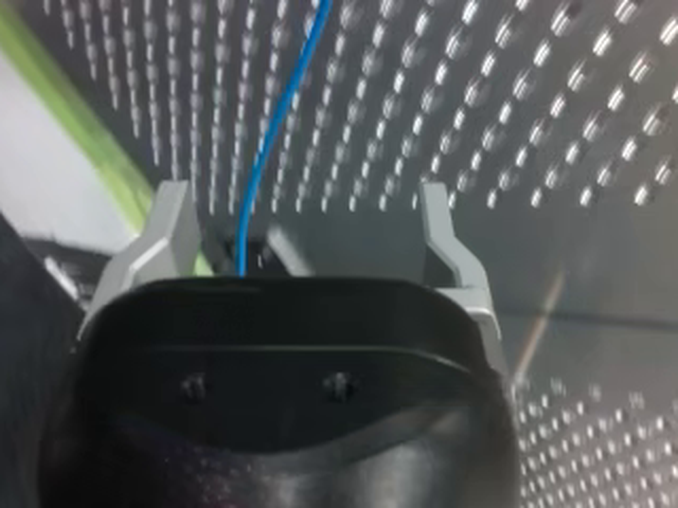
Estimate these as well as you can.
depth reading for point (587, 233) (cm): 26
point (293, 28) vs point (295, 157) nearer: point (293, 28)
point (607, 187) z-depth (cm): 24
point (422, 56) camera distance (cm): 24
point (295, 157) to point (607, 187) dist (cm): 15
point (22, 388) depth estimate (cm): 71
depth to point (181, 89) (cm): 34
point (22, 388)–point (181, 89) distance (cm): 52
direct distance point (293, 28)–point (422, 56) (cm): 6
